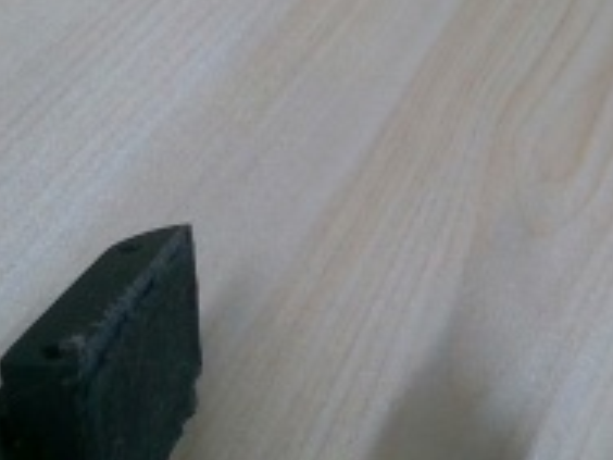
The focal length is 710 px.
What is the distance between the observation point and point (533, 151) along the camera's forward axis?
145 mm

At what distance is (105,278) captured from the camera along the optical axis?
3.15 inches

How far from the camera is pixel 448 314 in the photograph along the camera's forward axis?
125 mm

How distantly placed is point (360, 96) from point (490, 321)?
51 mm

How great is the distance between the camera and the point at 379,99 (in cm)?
14.2

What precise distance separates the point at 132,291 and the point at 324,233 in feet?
0.182

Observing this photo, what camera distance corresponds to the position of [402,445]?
4.47 inches

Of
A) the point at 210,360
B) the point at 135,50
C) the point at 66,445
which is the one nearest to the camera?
the point at 66,445

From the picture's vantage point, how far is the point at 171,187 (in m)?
0.125

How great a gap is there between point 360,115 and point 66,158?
5.5cm

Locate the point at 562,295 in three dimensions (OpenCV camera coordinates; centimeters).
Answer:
(4.9, 1.2, 13.1)

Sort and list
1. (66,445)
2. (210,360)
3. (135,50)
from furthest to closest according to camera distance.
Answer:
1. (135,50)
2. (210,360)
3. (66,445)

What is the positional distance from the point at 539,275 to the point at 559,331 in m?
0.011

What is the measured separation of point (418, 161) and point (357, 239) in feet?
0.074

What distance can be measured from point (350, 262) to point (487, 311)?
1.05 inches

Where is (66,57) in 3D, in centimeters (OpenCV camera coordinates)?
(-4.3, -3.1, 13.2)

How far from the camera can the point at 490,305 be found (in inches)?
5.01

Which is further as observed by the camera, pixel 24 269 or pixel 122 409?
pixel 24 269

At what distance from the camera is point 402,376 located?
118mm

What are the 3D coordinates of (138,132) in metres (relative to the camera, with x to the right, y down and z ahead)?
(-0.029, -0.017, 0.128)

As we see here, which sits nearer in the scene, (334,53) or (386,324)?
(386,324)

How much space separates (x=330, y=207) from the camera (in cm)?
13.0

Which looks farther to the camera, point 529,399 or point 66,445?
point 529,399
